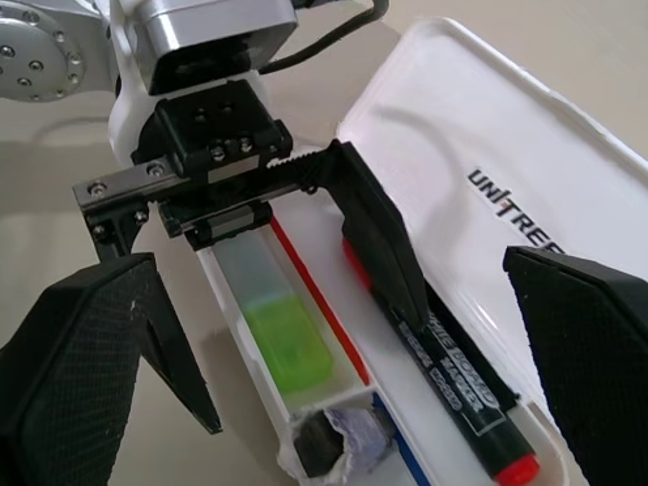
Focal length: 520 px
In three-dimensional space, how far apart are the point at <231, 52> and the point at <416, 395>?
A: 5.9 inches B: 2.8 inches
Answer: A: 5.9 inches
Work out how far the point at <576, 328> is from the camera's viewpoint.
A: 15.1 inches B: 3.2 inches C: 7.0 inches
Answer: B: 3.2 inches
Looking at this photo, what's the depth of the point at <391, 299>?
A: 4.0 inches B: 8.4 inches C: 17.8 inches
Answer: B: 8.4 inches
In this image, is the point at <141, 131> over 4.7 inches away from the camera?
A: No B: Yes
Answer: B: Yes
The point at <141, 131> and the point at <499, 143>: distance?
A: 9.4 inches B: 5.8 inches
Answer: B: 5.8 inches
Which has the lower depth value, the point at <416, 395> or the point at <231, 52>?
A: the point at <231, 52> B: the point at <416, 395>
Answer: A: the point at <231, 52>
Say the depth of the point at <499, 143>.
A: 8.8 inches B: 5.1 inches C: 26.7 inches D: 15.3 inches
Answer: A: 8.8 inches
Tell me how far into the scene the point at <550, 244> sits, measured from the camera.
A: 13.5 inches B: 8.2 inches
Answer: B: 8.2 inches
